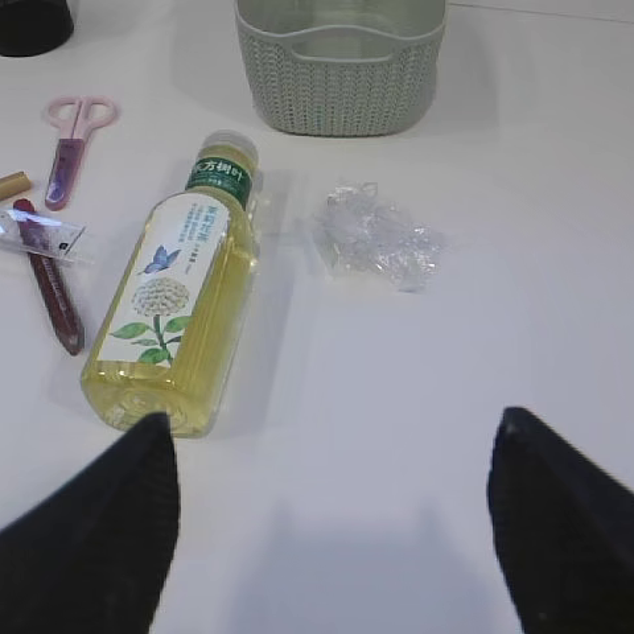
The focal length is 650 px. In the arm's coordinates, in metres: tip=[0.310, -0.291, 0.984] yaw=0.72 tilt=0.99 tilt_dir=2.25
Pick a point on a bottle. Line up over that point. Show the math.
Bottle: at (164, 349)
Spot straight below the gripper: (297, 598)
Gap right in the picture ≈ -0.068 m
Gap up in the picture ≈ 0.103 m
Picture right, in the arm's axes = (cos(yaw), sin(yaw)) = (cos(0.72), sin(0.72)) = (0.752, 0.659)
Picture up, in the arm's axes = (-sin(yaw), cos(yaw)) = (-0.659, 0.752)
Move = gap right · picture right + gap up · picture up = -0.068 · (0.752, 0.659) + 0.103 · (-0.659, 0.752) = (-0.119, 0.033) m
Target = tip + move = (0.310, -0.291) + (-0.119, 0.033) = (0.191, -0.258) m
Distance to move = √((-0.119)² + 0.033²) = 0.123 m
Lined up before moving (within 0.02 m)? 0.123 ≥ 0.02, so no
